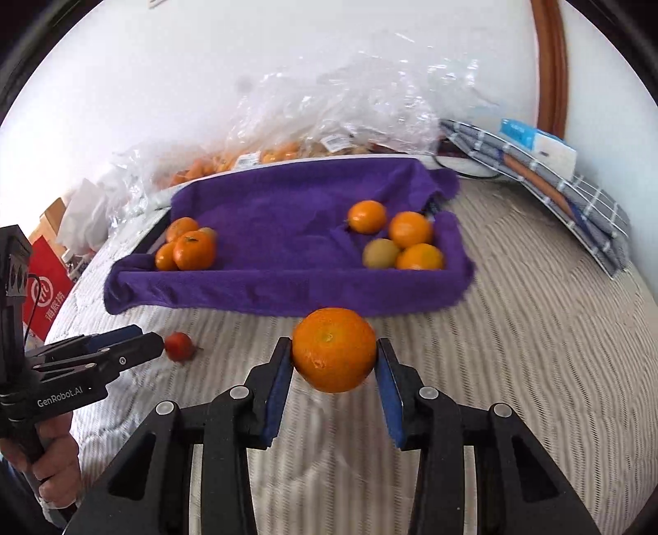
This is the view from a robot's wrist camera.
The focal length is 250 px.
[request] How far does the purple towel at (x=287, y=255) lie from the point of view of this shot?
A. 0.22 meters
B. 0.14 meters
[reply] A
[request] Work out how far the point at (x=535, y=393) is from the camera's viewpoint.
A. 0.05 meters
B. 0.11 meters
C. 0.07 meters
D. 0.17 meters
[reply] B
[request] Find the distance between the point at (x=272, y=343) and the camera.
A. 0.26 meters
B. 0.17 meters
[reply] B
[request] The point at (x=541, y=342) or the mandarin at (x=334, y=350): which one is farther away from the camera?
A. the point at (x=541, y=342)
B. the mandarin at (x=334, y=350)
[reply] A
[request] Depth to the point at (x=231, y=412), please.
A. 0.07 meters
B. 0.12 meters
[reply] A
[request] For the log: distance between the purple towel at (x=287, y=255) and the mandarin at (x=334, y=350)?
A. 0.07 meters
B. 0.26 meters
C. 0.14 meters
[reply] C
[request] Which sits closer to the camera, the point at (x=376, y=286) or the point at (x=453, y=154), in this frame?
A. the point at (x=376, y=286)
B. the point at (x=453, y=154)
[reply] A
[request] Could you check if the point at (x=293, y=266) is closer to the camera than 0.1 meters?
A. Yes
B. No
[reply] B
